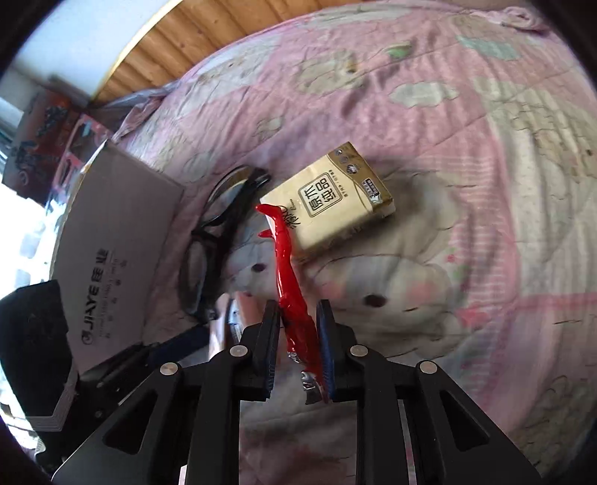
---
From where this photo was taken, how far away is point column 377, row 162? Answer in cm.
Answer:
15.3 centimeters
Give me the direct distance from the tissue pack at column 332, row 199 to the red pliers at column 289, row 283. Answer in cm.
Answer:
5.5 centimeters
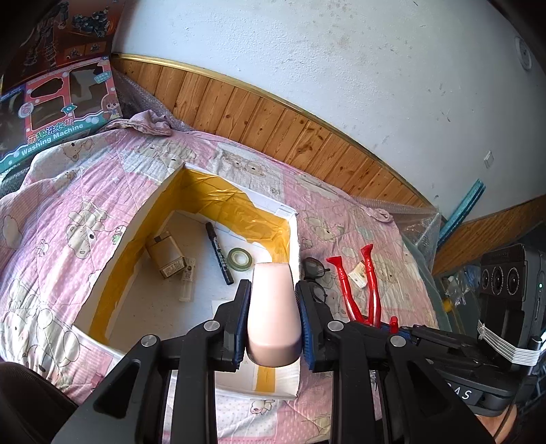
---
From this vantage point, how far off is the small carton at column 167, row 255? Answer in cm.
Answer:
27.8 centimeters
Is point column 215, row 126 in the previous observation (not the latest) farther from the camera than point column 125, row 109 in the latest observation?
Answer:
No
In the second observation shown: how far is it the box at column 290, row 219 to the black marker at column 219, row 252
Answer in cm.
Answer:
14.2 centimeters
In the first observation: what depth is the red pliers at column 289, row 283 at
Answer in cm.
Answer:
12.5 centimeters
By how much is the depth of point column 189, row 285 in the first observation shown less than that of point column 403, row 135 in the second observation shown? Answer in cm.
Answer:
48.1 centimeters
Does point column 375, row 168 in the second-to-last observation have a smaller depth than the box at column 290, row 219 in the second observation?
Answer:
Yes
